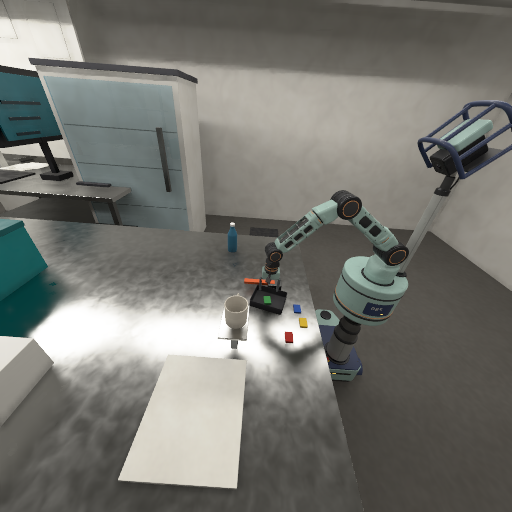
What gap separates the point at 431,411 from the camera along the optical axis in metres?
1.61

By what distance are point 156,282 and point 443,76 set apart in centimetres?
446.7

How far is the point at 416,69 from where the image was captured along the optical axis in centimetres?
294.3

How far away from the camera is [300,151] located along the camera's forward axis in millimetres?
3566

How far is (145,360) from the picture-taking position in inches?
34.85

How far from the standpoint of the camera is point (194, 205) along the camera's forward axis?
119.19 inches

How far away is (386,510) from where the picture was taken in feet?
3.90

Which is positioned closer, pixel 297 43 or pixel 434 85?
pixel 297 43

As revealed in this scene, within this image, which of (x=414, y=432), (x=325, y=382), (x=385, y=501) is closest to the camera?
(x=325, y=382)

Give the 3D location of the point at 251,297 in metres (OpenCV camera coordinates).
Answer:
(-0.024, 0.225, 1.164)

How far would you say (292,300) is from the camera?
48.09 inches

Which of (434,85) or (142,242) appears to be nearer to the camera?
(142,242)

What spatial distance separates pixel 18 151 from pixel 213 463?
16.509ft

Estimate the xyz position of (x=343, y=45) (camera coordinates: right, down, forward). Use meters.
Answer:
(1.154, -2.777, 2.837)

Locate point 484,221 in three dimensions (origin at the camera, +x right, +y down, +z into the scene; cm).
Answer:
(348.2, -52.6, 327.8)

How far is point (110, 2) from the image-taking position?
2.70 meters

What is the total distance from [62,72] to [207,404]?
3.24 meters

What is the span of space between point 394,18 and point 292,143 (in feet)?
5.90

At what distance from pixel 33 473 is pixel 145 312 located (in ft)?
1.92

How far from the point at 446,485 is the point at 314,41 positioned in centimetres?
448.1

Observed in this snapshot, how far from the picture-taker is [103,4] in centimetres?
271.2

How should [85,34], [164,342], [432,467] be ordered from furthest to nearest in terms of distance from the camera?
1. [85,34]
2. [432,467]
3. [164,342]

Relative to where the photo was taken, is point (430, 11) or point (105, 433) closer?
point (105, 433)
